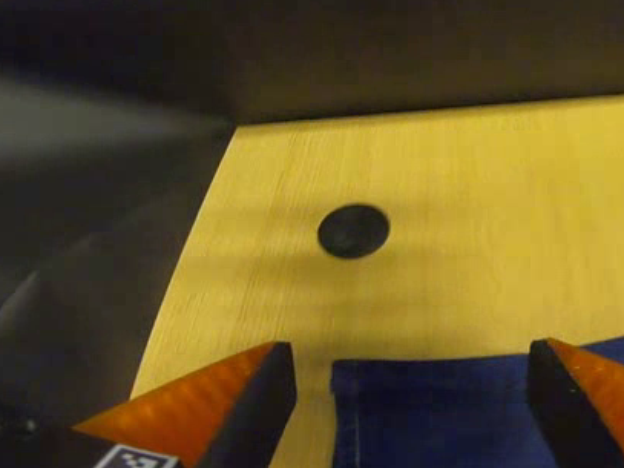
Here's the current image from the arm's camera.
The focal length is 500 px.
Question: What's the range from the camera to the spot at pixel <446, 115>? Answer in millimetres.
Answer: Approximately 391 millimetres

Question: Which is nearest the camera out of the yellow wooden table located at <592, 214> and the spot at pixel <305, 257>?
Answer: The yellow wooden table located at <592, 214>

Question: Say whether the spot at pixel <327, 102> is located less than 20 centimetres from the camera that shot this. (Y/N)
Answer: N

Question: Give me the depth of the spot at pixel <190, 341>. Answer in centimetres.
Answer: Approximately 33.7 centimetres

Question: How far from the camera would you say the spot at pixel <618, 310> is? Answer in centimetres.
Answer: Approximately 25.4 centimetres

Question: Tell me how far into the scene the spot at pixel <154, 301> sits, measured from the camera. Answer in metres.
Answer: Approximately 0.380 metres

